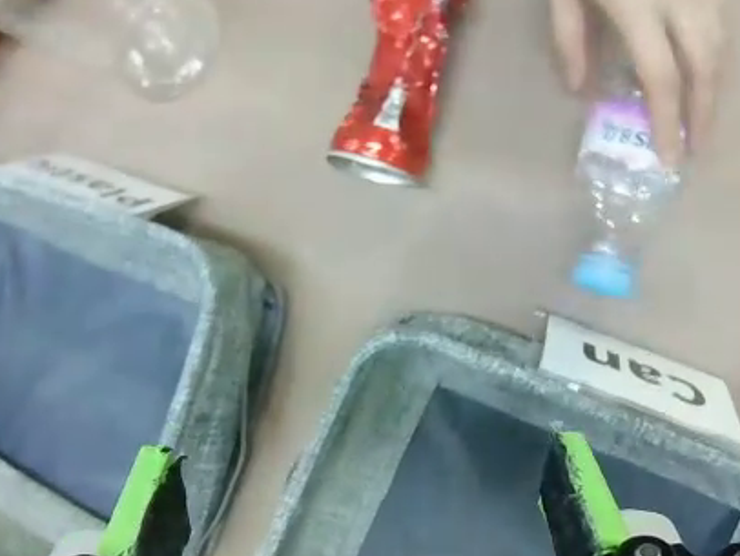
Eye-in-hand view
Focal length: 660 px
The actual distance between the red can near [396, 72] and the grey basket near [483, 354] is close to 155 millimetres.
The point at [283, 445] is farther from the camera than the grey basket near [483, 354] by 100 millimetres.
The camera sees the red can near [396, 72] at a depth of 336 millimetres.
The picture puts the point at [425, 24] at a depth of 331 millimetres.
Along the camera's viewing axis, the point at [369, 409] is 357 millimetres out.
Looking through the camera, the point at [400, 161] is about 332 millimetres away.
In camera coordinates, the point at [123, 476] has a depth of 400 millimetres.
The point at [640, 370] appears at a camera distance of 314 millimetres.
